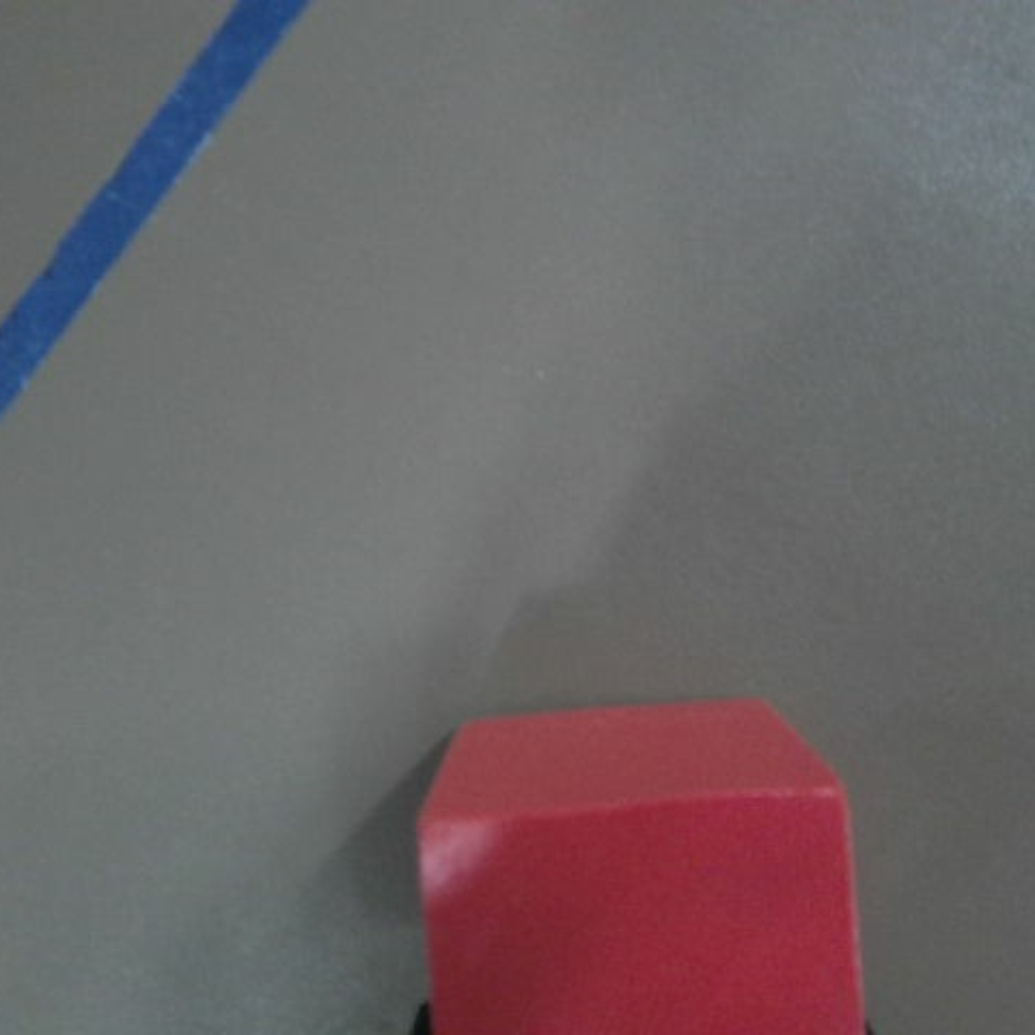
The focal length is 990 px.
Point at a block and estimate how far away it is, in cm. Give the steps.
Position in the image: (637, 867)
Endpoints: (421, 867), (850, 867)
Apparent size = 850 - 421 = 429 px
Physical size ≈ 5.1 cm
Depth = focal length · physical size / apparent size = 990 · 5.1 / 429 = 11.8 cm
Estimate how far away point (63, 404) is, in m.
0.17
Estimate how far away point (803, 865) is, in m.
0.12
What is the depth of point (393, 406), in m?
0.17
